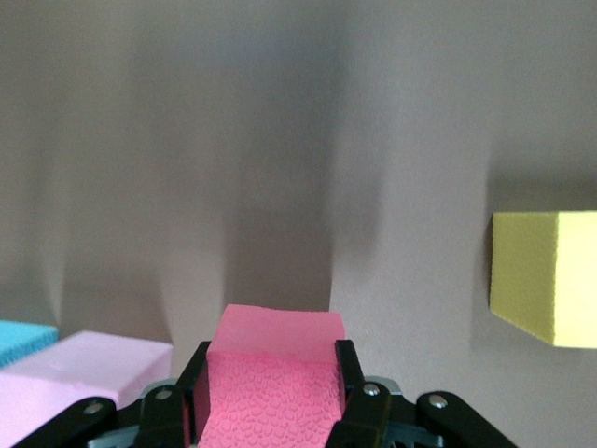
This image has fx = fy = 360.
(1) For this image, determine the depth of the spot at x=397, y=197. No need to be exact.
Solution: 22 cm
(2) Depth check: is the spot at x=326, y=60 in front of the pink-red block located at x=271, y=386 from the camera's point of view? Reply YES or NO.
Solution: NO
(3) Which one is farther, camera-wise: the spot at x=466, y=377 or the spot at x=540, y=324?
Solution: The spot at x=466, y=377
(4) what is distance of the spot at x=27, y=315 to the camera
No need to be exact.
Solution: 23 cm
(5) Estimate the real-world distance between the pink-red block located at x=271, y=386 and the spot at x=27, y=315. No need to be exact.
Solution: 19 cm
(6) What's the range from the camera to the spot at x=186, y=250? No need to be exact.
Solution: 23 cm
